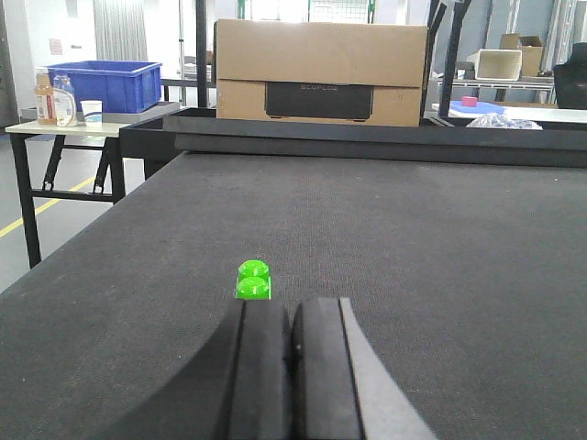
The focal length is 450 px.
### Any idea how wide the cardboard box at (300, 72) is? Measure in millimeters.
Roughly 223 mm.

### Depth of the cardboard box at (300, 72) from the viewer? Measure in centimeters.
I'd estimate 100.2 cm.

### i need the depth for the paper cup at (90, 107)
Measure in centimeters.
Maybe 140.9 cm.

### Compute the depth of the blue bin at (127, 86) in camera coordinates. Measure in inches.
Depth: 58.2 in.

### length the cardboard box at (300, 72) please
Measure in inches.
18.2 in end to end.

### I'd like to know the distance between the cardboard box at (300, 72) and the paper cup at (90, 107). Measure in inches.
It comes to 29.7 in.

